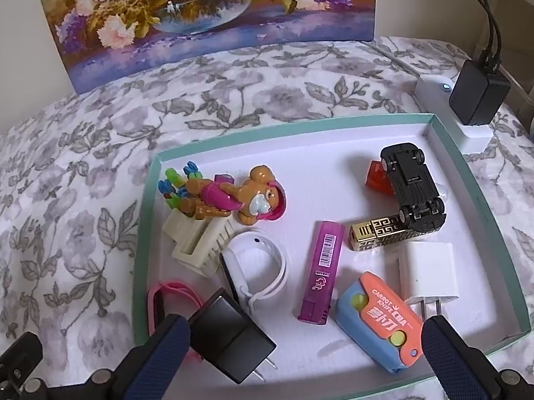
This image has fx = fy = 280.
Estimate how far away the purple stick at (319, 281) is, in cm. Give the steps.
Physical size ≈ 8.0 cm
Endpoints: (311, 323), (332, 221)
Size in pixels = √((332 - 311)² + (323 - 221)²) = 104 px
Distance from the camera = focal length × physical size / size in pixels = 280 × 8.0 / 104 = 21.5 cm
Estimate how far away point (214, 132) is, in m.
0.29
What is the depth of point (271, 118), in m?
0.30
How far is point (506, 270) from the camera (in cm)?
18.7
